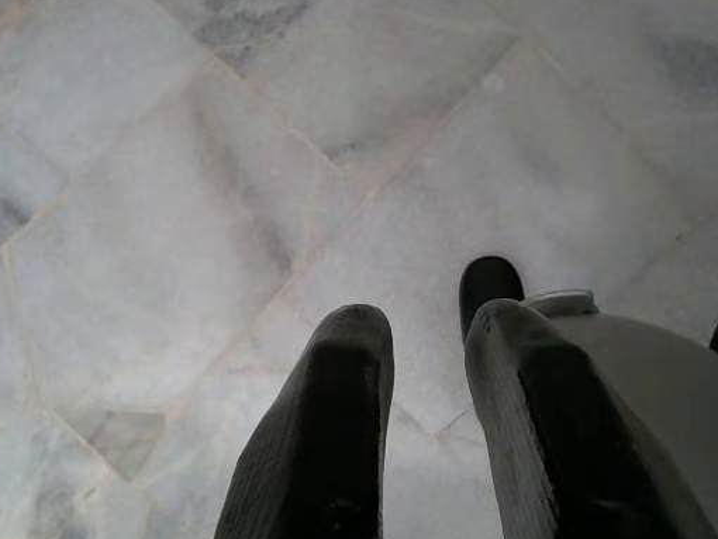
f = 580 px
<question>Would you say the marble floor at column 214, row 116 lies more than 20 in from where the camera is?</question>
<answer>Yes.</answer>
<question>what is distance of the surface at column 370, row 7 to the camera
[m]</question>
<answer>0.662</answer>
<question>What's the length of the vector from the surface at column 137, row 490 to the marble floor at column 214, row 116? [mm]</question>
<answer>472</answer>
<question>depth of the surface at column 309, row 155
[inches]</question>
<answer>26.6</answer>
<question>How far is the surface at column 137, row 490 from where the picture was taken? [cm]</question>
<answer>72.3</answer>
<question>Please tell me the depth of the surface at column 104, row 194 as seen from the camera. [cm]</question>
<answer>72.3</answer>
